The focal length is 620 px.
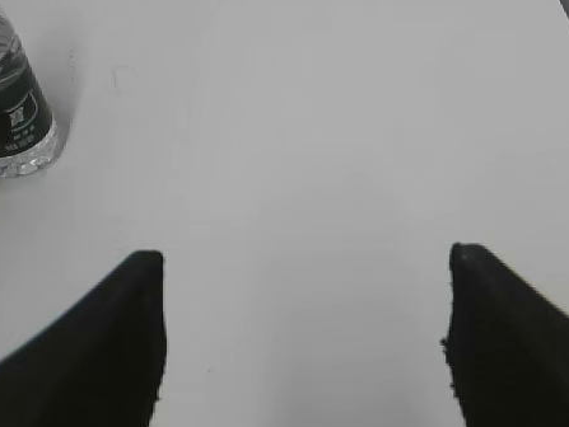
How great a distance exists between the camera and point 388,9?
1.841 feet

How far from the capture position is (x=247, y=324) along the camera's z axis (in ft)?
1.25

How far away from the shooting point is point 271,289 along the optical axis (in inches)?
15.46

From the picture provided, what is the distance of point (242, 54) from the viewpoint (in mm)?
526

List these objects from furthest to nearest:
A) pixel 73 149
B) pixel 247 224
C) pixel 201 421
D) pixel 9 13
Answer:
1. pixel 9 13
2. pixel 73 149
3. pixel 247 224
4. pixel 201 421

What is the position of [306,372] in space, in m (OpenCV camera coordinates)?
(0.013, 0.090, 0.362)

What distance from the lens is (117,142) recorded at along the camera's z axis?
18.38 inches

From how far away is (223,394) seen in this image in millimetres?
355

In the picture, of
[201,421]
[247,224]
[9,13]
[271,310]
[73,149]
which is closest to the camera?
[201,421]

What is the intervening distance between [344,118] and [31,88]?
0.725 ft

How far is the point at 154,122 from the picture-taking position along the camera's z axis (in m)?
0.48

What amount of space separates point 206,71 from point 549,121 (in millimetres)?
277

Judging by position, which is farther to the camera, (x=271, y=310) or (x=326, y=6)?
(x=326, y=6)

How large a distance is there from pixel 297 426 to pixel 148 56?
32.8 centimetres

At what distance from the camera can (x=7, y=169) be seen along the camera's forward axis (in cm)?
43.0

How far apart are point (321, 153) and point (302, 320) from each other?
13.5 cm

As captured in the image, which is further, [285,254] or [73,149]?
[73,149]

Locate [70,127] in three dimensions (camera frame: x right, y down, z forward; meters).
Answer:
(-0.160, -0.065, 0.476)

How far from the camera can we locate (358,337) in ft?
1.23

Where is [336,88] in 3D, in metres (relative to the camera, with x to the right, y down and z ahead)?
(0.042, -0.102, 0.500)

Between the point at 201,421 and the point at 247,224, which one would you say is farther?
the point at 247,224

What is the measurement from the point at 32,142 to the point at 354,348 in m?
0.25

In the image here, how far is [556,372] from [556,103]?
1.520 ft
